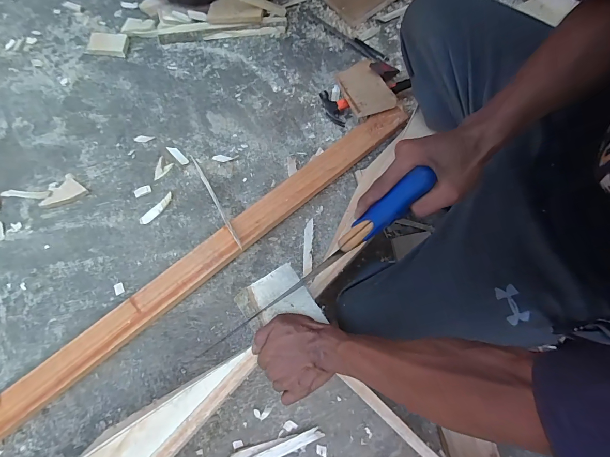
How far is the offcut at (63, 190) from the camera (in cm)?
72.3
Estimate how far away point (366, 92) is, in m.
0.767
